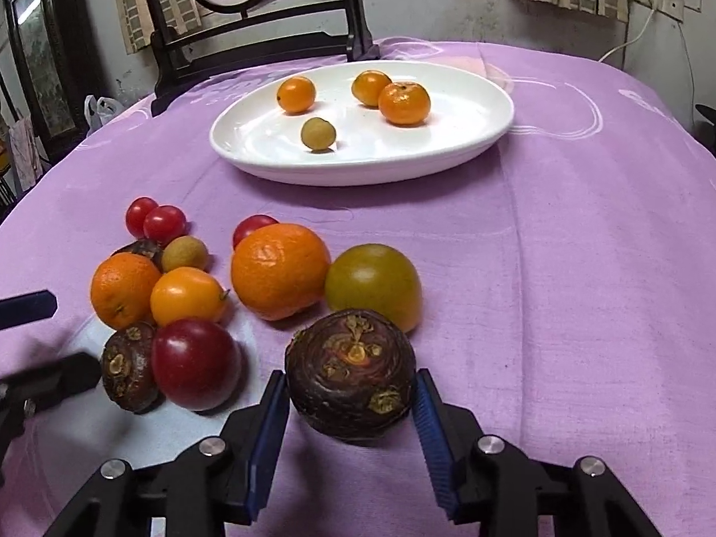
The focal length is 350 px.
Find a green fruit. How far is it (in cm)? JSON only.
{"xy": [372, 277], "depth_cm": 13.1}
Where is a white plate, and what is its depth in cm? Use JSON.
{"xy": [254, 135], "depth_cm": 29.0}
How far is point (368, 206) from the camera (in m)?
0.21
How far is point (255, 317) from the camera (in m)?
0.17
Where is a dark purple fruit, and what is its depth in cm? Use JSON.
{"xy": [350, 367], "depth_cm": 10.5}
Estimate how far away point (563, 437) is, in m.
0.11
